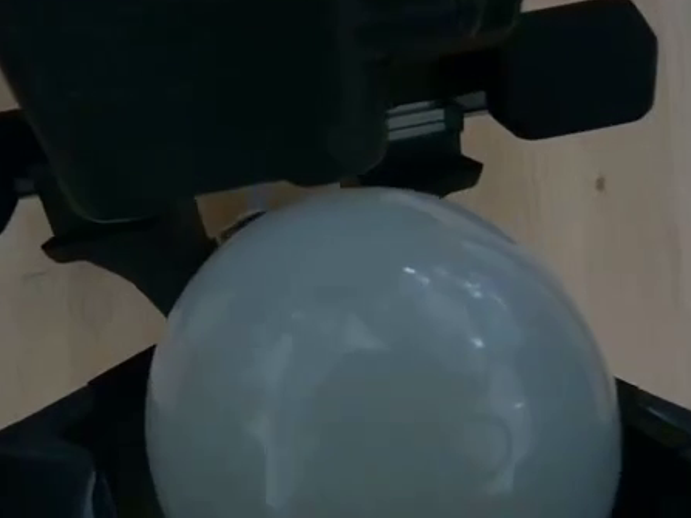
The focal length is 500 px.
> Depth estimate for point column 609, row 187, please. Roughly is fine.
0.23 metres
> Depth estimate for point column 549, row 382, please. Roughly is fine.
0.07 metres
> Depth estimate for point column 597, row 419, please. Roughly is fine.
0.07 metres
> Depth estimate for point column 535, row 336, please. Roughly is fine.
0.07 metres
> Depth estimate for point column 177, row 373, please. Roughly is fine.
0.07 metres
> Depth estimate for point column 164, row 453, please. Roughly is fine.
0.07 metres
